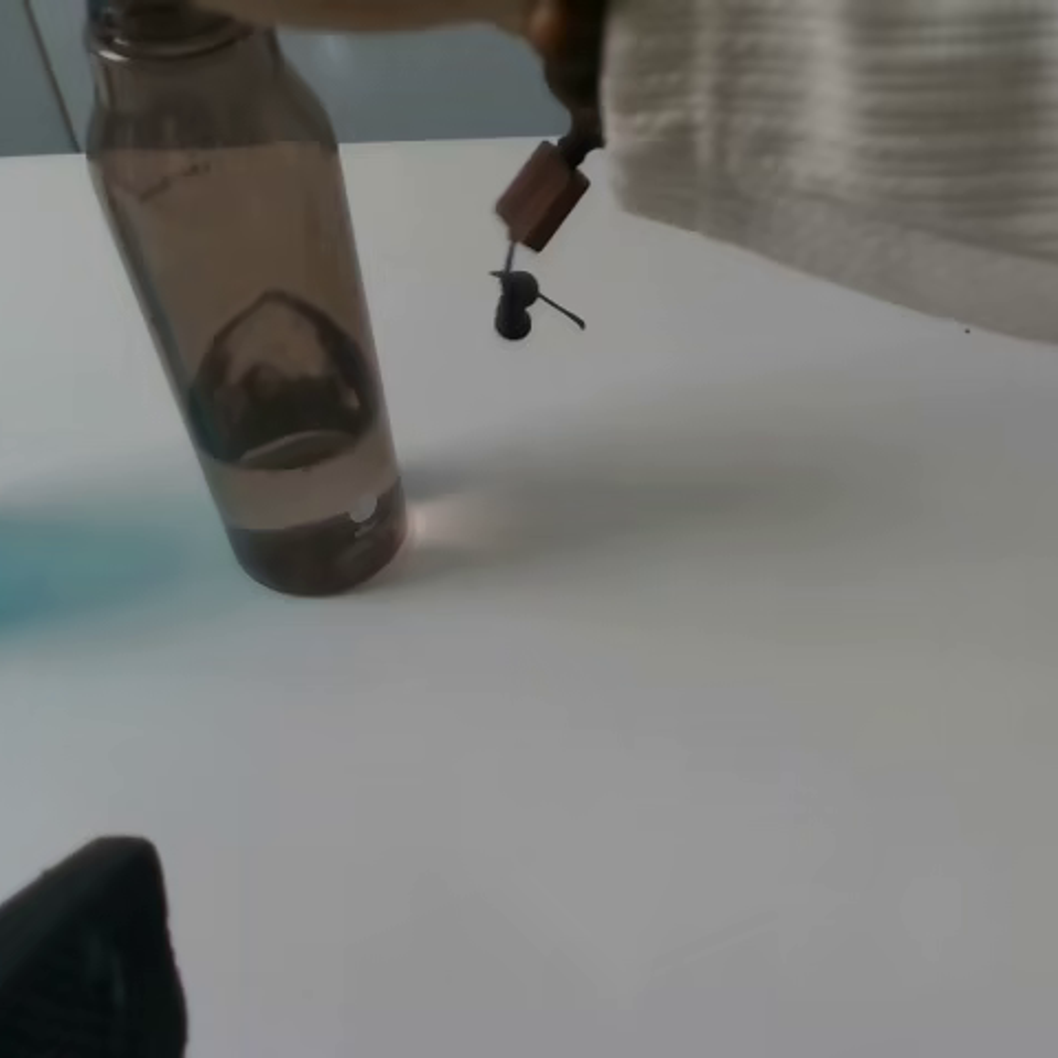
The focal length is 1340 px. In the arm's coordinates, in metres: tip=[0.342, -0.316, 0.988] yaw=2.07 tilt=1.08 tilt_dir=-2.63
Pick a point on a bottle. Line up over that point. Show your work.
Bottle: pixel (254, 331)
Spot straight below the gripper: below the image
Gap right in the image ≈ -0.110 m
Gap up in the image ≈ 0.246 m
Image right, in the arm's axes = (cos(yaw), sin(yaw)) = (cos(2.07), sin(2.07)) = (-0.479, 0.878)
Image up, in the arm's axes = (-sin(yaw), cos(yaw)) = (-0.878, -0.479)
Move = gap right · image right + gap up · image up = -0.110 · (-0.479, 0.878) + 0.246 · (-0.878, -0.479) = (-0.163, -0.214) m
Goal = tip + move = (0.342, -0.316) + (-0.163, -0.214) = (0.179, -0.530) m
Length of the move = √((-0.163)² + (-0.214)²) = 0.269 m
Lined up already (within 0.02 m)? 0.269 ≥ 0.02, so no
